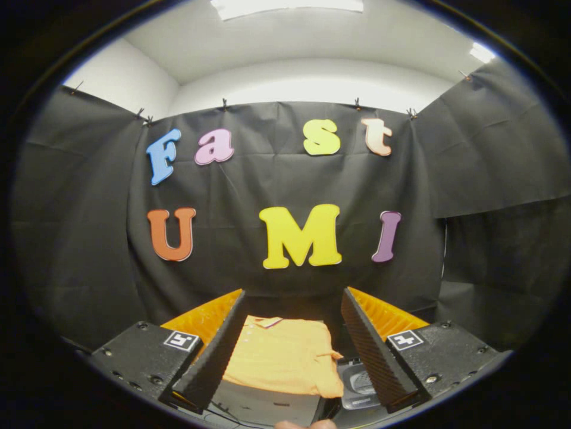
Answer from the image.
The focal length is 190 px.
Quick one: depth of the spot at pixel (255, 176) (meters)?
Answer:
0.863 m
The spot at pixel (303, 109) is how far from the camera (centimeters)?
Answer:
91.5 cm
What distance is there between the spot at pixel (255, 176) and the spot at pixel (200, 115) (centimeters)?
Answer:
61.3 cm
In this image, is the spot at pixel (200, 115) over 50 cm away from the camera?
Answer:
yep
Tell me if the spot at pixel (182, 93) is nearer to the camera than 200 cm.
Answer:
yep
